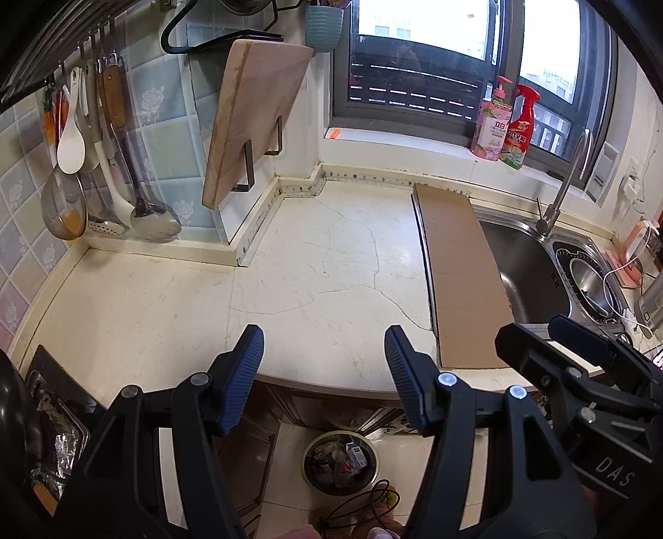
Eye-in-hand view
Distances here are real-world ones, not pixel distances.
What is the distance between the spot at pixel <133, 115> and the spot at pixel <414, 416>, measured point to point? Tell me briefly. Approximately 431 mm.
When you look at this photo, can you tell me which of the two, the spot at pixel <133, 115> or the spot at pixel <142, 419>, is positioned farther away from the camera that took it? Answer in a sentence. The farther one is the spot at pixel <133, 115>.
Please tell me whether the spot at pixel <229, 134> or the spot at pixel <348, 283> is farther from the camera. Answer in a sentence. The spot at pixel <348, 283> is more distant.
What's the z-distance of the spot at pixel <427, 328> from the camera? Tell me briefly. Approximately 352 mm.
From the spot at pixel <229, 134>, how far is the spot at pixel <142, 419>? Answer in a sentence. It's about 264 mm.
